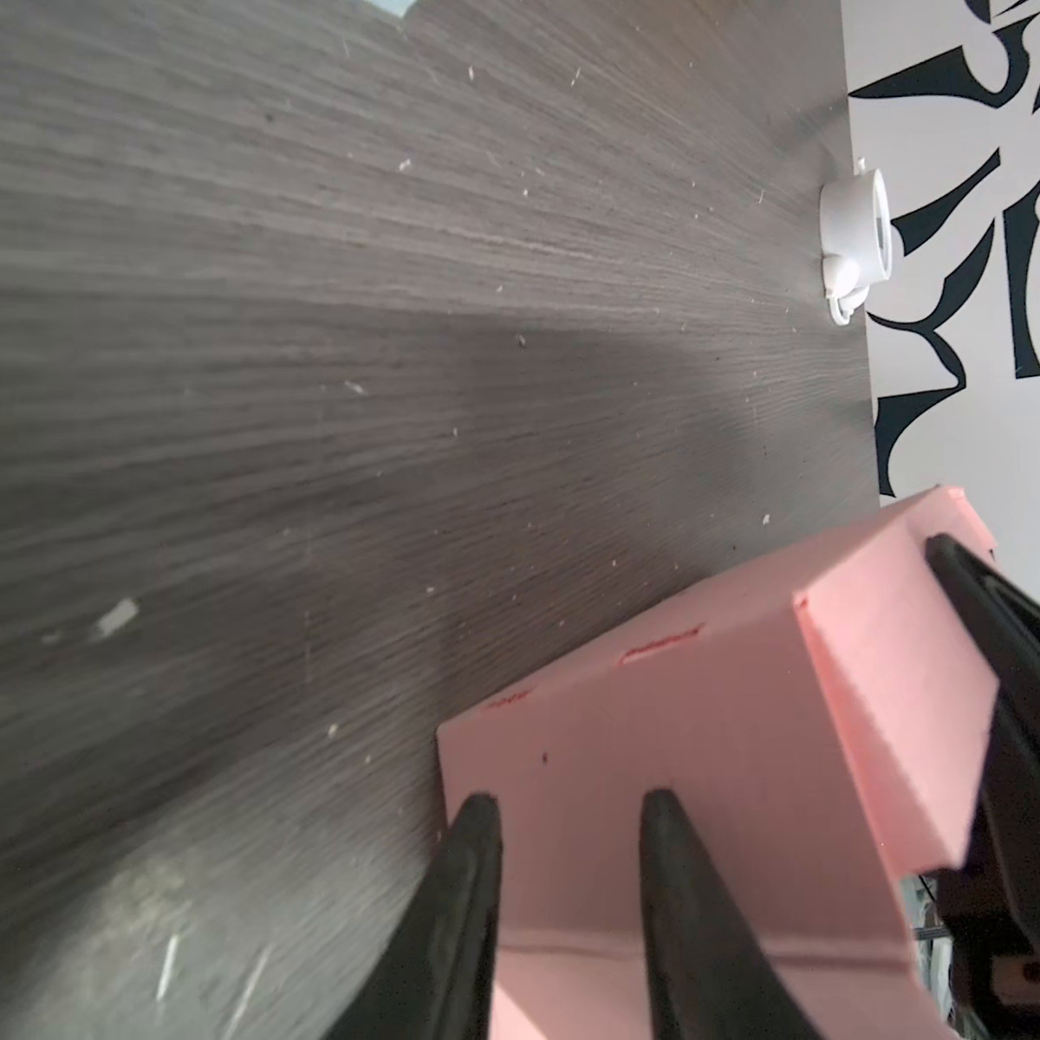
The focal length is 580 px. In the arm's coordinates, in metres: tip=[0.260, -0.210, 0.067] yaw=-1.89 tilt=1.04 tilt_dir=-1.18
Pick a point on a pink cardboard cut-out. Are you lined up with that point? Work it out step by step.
Pink cardboard cut-out: pixel (790, 695)
Spot straight below the gripper: (353, 765)
Offset right in the picture ~ 0.012 m
Offset up in the picture ~ 0.022 m
Picture right, in the arm's axes = (cos(yaw), sin(yaw)) = (cos(-1.89), sin(-1.89)) = (-0.314, -0.949)
Picture up, in the arm's axes = (-sin(yaw), cos(yaw)) = (0.949, -0.314)
Move = offset right * picture right + offset up * picture up = 0.012 * (-0.314, -0.949) + 0.022 * (0.949, -0.314) = (0.017, -0.018) m
New position = tip + move = (0.260, -0.210) + (0.017, -0.018) = (0.277, -0.228) m
Distance to move = sqrt(0.017**2 + (-0.018)**2) = 0.025 m
Lined up (within 0.02 m)? 0.025 >= 0.02, so no
